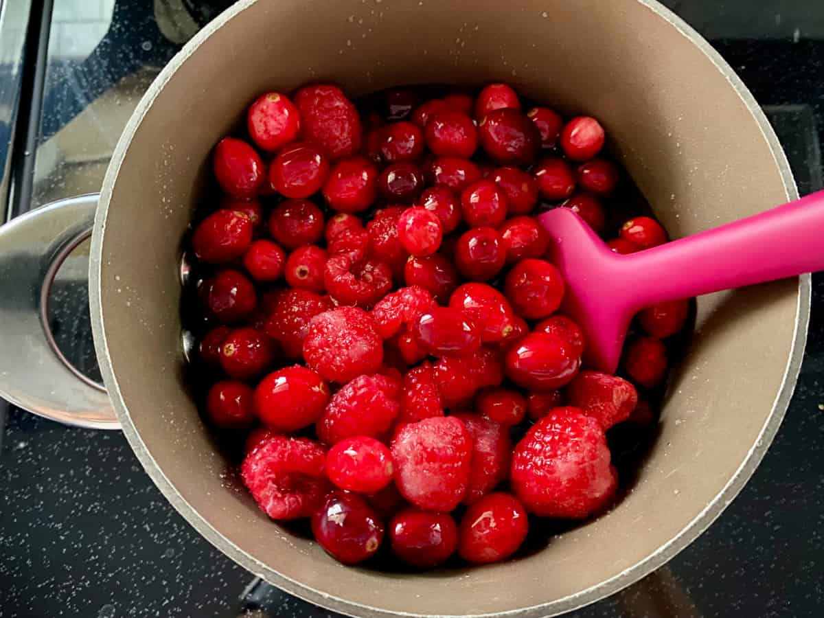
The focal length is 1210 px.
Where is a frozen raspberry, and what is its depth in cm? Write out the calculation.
Pixel: (564, 467)
Endpoints: (557, 516), (568, 408)
Span in pixels = sqrt((568 - 557)^2 + (516 - 408)^2) = 109 px
Physical span: about 2.5 cm
Distance from the camera = focal length * physical span / span in pixels = 1210 * 2.5 / 109 = 27.8 cm
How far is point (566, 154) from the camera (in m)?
0.328
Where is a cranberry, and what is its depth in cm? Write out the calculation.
Pixel: (541, 362)
Endpoints: (504, 363), (580, 361)
Span in pixels = sqrt((580 - 504)^2 + (363 - 361)^2) = 76 px
Physical span: about 1.8 cm
Distance from the camera = focal length * physical span / span in pixels = 1210 * 1.8 / 76 = 28.7 cm
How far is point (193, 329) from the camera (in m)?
0.308
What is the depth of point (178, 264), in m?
0.304
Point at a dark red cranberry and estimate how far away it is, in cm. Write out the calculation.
Pixel: (347, 527)
Endpoints: (325, 502), (372, 555)
Span in pixels = sqrt((372 - 325)^2 + (555 - 502)^2) = 71 px
Physical span: about 1.6 cm
Distance from the camera = focal length * physical span / span in pixels = 1210 * 1.6 / 71 = 27.3 cm
